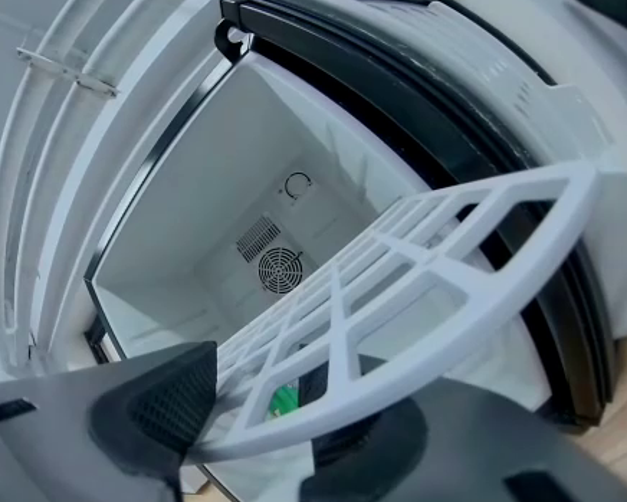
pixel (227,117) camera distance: 0.191 m
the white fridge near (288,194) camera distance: 0.365 m
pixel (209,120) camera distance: 0.179 m
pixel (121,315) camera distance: 0.228 m
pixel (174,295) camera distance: 0.337 m
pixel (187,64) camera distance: 0.640 m
